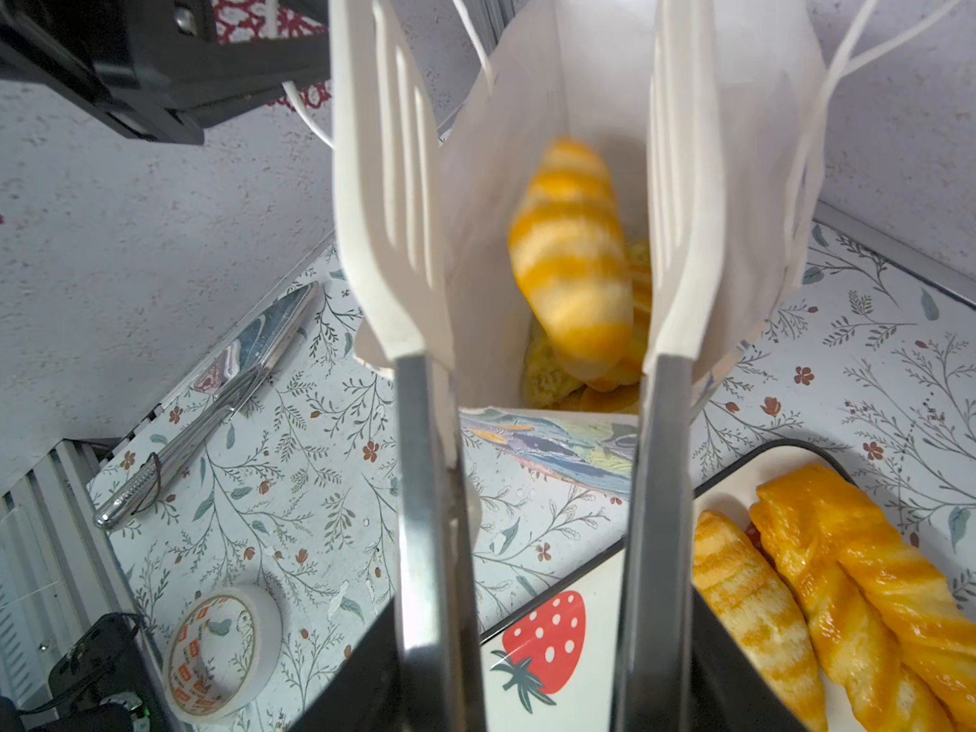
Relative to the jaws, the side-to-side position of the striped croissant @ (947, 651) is 25.1cm to the right.
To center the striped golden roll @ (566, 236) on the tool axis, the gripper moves 0.7cm to the right and 4.6cm up.
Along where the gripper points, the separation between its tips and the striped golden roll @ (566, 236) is 11.3cm.
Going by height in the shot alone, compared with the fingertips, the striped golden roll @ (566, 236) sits higher.
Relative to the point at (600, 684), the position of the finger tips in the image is higher.
